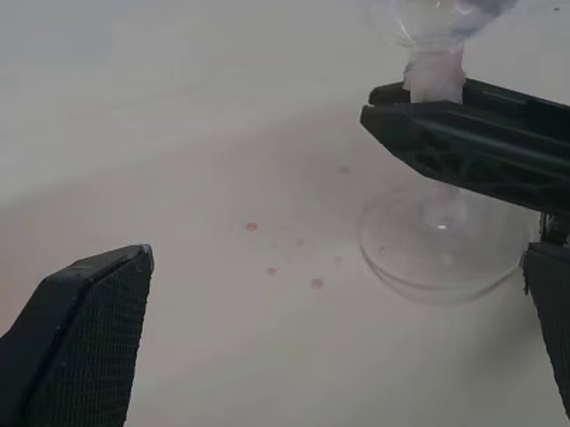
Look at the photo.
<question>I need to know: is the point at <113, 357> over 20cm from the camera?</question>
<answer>no</answer>
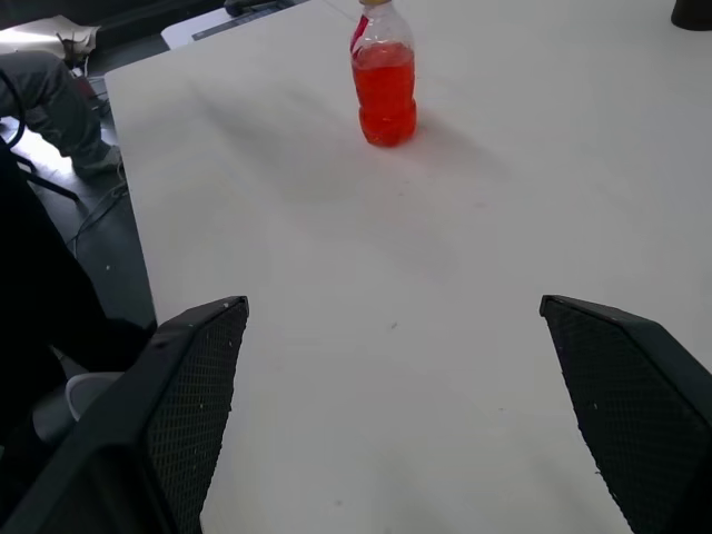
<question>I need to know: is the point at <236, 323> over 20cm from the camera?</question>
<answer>no</answer>
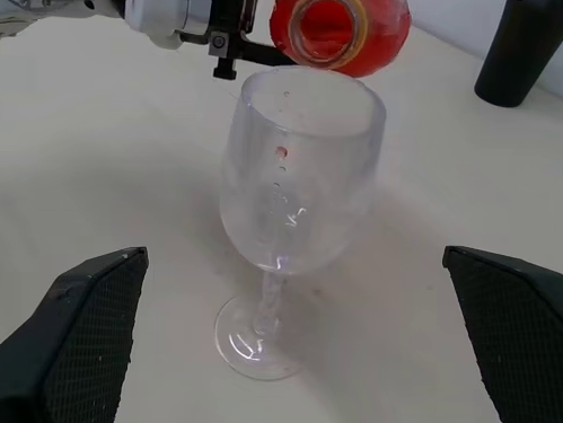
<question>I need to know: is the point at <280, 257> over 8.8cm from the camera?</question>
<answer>yes</answer>
